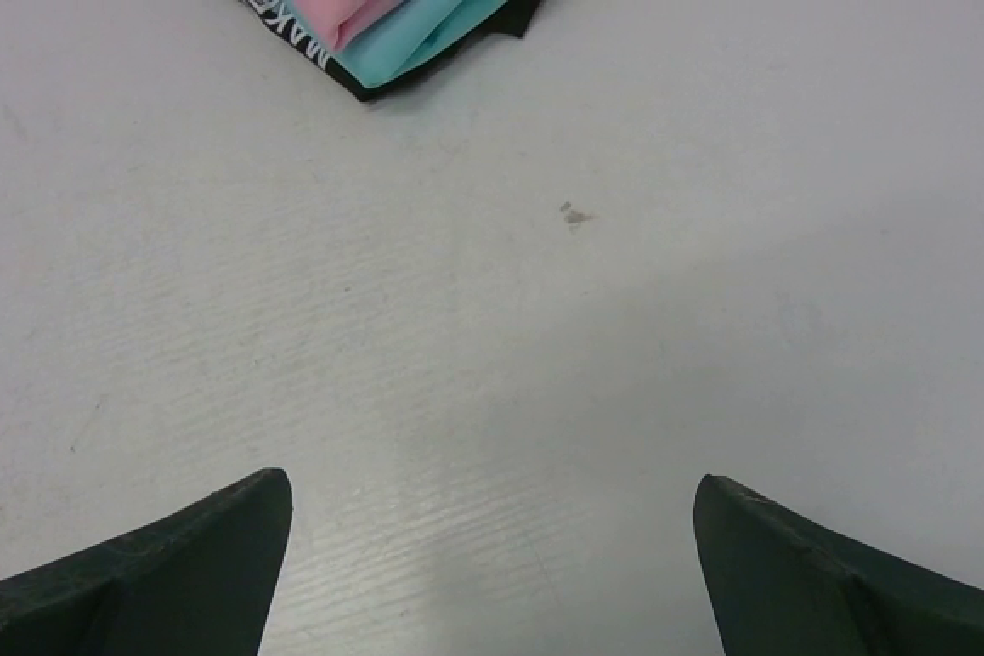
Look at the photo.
[INFO] required lateral move for the teal cloth @ 418,29: left
[INFO] fingers to the teal cloth @ 418,29 forward along the gripper's axis: 18.8cm
